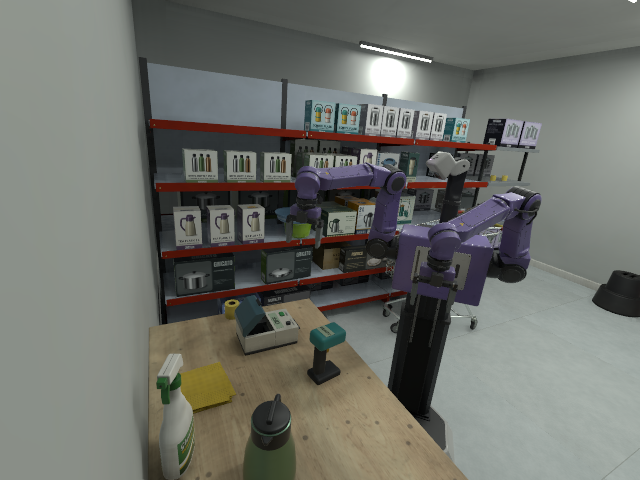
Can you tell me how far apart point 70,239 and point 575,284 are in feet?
17.159

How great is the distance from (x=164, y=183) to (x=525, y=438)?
2.651m

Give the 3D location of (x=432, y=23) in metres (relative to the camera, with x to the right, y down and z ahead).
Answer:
(1.151, -2.215, 3.262)

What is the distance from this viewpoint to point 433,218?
358.4 cm

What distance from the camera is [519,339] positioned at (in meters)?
2.846

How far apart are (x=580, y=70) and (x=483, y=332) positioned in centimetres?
355.8

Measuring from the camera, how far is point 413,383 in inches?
64.01

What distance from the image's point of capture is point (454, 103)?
5254mm

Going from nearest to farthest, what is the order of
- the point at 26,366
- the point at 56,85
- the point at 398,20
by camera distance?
the point at 26,366 → the point at 56,85 → the point at 398,20

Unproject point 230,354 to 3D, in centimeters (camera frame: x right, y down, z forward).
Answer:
(-29.9, 38.2, 106.4)

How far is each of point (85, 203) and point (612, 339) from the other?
13.340 feet

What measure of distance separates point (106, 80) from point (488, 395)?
8.559ft

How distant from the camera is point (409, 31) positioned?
3.561 metres

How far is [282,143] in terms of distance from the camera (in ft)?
8.867

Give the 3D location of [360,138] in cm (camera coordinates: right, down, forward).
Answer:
(31.4, -78.6, 247.1)

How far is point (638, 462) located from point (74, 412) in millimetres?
2744

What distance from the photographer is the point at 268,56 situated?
3780 mm

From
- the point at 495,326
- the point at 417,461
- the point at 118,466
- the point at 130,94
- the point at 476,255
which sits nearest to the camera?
the point at 118,466

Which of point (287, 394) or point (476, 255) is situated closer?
point (287, 394)

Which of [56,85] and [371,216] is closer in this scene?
[56,85]

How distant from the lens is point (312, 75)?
408.0 cm

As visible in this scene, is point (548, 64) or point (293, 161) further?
point (548, 64)

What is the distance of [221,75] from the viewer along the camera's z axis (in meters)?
2.340
